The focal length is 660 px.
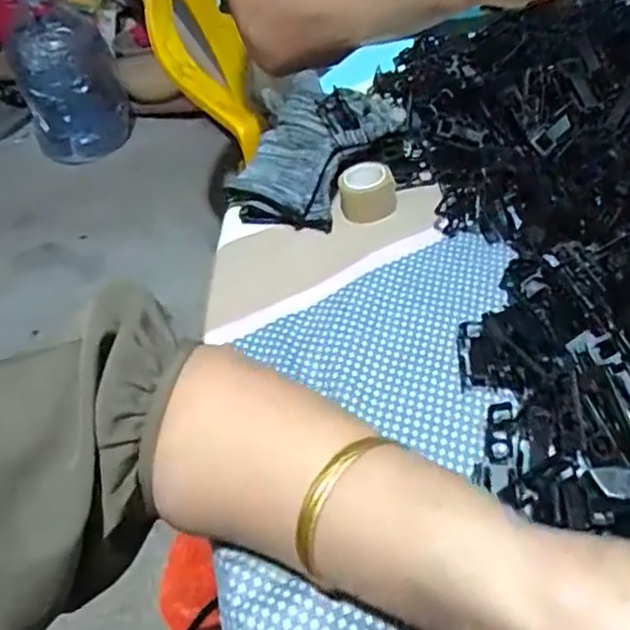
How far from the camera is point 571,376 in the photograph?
0.975 ft

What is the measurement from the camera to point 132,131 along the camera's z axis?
216.6 cm

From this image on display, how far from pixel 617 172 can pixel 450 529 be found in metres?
0.252

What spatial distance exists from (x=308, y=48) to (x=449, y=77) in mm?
298

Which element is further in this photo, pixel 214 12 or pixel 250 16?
pixel 214 12

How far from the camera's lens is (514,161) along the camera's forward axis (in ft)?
1.324

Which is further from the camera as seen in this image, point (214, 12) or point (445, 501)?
point (214, 12)

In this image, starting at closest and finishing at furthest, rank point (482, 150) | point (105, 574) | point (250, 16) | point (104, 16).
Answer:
point (105, 574), point (482, 150), point (250, 16), point (104, 16)

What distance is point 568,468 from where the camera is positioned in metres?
0.283

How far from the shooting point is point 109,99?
2.047 metres

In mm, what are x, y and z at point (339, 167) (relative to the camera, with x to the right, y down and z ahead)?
(17, -103, 449)

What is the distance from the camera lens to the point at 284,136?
487 millimetres

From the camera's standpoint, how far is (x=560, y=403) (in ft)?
0.975

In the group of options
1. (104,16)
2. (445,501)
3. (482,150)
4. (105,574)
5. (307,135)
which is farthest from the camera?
(104,16)

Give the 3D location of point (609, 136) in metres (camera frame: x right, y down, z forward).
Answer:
(0.174, -0.105, 0.367)

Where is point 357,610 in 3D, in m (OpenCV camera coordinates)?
(0.018, 0.117, 0.271)

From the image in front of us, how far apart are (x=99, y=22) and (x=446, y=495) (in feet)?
8.508

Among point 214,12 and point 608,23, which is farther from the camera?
point 214,12

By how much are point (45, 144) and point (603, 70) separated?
2.210 m

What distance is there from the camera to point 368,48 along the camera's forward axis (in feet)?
2.122

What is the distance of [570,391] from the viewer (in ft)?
0.967

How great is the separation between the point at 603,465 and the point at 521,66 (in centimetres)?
26.2

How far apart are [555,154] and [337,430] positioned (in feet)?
0.765
